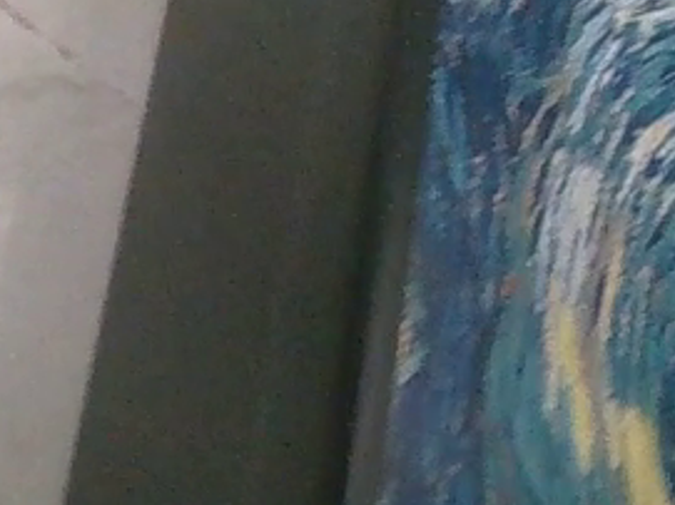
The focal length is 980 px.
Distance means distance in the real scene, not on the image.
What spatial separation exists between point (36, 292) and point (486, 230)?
8.6cm

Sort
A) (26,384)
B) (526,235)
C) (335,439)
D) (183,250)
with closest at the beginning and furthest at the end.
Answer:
(335,439), (526,235), (183,250), (26,384)

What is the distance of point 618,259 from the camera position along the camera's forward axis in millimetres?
110

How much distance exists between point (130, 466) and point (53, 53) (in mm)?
76

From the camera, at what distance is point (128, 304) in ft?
0.497

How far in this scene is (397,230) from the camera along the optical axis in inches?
3.47

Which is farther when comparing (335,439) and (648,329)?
(648,329)

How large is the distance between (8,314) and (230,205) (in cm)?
5.6

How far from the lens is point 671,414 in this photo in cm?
11.0

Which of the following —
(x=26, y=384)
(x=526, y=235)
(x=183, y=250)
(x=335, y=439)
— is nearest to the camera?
(x=335, y=439)

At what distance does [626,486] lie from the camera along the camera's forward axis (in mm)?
106

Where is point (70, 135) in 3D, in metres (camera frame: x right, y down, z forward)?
(-0.046, -0.020, 0.165)

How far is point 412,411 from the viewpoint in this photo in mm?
94

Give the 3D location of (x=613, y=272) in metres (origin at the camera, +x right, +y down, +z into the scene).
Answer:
(0.028, 0.002, 0.109)

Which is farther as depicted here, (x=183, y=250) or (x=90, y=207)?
(x=90, y=207)

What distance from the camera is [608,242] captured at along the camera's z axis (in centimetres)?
10.9

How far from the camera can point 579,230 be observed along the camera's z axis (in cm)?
10.7

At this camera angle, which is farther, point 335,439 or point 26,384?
point 26,384

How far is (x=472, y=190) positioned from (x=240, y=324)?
1.12 inches

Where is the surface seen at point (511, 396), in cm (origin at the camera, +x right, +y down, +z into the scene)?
(1.6, 1.4, 10.0)

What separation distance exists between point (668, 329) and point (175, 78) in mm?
85

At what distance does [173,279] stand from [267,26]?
0.121 feet

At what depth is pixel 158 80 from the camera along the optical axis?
0.169 meters
